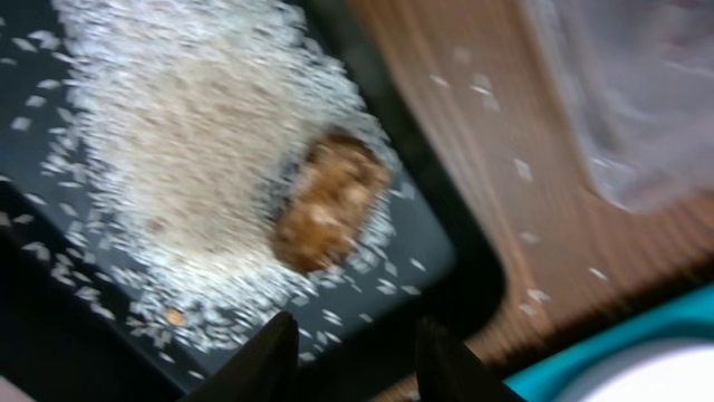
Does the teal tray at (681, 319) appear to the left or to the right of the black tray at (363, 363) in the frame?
Right
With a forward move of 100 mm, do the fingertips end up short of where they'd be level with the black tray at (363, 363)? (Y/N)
N
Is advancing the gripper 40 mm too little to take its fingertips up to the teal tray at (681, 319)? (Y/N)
Y
